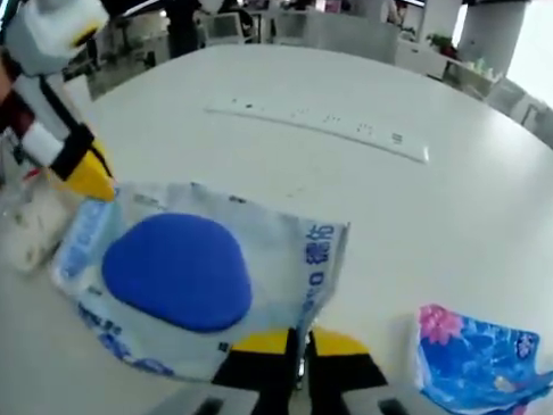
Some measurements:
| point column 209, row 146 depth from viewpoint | 10in |
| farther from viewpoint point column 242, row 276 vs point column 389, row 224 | Point column 389, row 224 |
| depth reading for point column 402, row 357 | 4in |
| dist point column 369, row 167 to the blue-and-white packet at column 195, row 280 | 7in |
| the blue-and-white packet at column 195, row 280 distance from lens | 5in |
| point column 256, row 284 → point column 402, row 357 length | 4in |
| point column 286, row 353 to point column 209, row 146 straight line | 9in |
